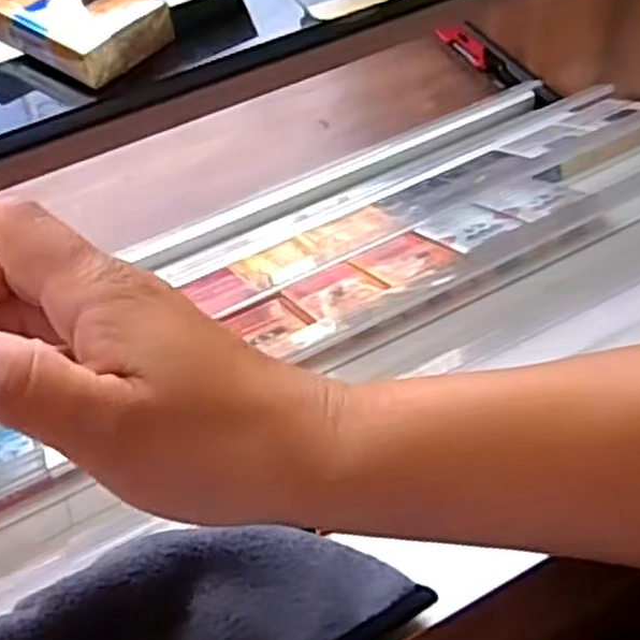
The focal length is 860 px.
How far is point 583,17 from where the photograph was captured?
2.633 ft

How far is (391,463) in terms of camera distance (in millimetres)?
240

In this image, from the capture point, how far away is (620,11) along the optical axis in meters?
0.76

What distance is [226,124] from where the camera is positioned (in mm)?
983

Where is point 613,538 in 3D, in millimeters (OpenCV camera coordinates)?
(84, 62, 252)

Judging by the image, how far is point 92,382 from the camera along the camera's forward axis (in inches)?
8.38

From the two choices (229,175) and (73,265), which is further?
(229,175)

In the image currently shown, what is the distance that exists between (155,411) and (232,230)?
54.5cm

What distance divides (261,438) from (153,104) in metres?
0.24

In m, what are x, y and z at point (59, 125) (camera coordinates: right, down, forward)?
(-0.121, -0.091, 0.391)

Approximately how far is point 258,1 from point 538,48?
53.5cm

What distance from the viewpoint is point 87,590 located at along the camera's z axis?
0.977 feet

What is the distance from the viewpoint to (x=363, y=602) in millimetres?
293

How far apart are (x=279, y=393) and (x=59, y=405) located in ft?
0.19

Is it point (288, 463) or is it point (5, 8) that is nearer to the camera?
point (288, 463)

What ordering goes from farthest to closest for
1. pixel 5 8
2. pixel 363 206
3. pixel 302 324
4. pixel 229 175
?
1. pixel 229 175
2. pixel 363 206
3. pixel 302 324
4. pixel 5 8

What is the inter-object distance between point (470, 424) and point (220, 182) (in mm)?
766

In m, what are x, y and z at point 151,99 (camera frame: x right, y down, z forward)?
(-0.082, -0.108, 0.411)

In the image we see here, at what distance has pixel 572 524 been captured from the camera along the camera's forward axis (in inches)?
9.98

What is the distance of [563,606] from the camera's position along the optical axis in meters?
0.48

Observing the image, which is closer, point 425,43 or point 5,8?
point 5,8

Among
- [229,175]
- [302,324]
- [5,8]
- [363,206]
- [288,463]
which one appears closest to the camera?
[288,463]

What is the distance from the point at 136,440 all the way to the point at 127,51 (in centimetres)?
24.2
